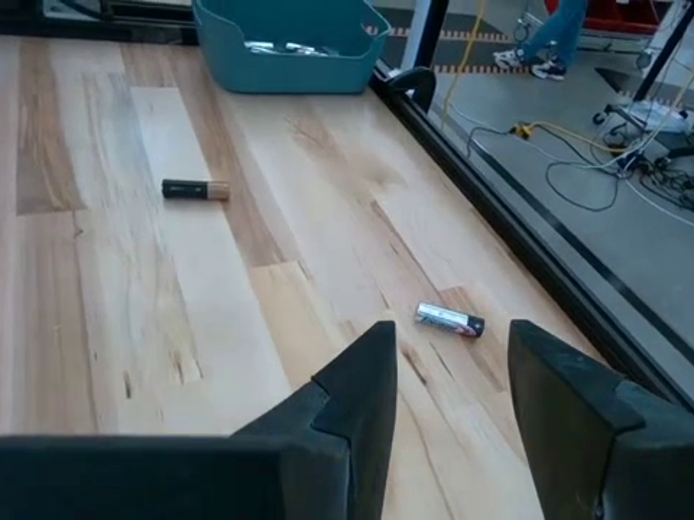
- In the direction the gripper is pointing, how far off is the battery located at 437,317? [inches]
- The forward distance from the fingertips along the approach axis to the battery located at 437,317 is 7.8in.
